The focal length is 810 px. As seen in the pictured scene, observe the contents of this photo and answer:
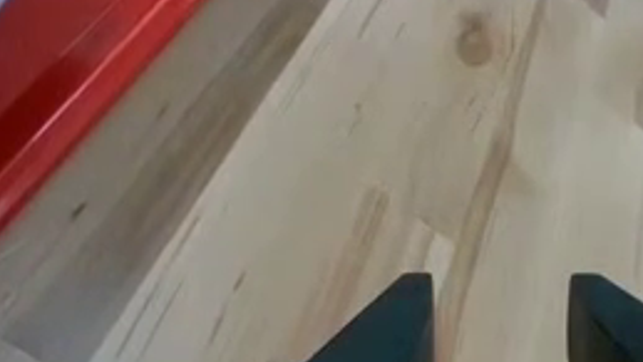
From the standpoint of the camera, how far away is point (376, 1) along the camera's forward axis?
34.5cm

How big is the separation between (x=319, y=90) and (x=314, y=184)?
41 millimetres

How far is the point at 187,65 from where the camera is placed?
0.913 ft

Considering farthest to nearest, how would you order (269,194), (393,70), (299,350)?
(393,70)
(269,194)
(299,350)

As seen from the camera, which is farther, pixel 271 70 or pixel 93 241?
pixel 271 70

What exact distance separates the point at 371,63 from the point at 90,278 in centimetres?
14.7

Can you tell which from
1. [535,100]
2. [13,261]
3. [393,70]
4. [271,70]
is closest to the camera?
[13,261]

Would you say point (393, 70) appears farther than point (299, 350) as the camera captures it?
Yes

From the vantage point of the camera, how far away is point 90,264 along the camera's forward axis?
0.230m

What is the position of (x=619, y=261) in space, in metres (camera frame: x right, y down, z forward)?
(0.133, 0.036, 0.344)

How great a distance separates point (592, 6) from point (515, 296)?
8.47 inches

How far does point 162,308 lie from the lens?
0.233 m

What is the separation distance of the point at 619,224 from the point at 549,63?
0.089 m

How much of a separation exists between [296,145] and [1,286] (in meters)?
0.108

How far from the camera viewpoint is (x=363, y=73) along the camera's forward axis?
1.050 ft

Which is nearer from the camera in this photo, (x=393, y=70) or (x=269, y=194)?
(x=269, y=194)

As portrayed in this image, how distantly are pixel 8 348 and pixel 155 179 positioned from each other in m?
0.065

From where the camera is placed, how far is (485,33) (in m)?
0.375

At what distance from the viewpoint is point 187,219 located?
25.0cm

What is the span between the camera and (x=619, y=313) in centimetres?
8.7

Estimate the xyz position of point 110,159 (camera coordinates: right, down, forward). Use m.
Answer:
(-0.061, -0.006, 0.248)

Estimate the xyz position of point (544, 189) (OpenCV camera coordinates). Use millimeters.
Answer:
(98, 4, 342)

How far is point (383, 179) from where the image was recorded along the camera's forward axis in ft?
0.977
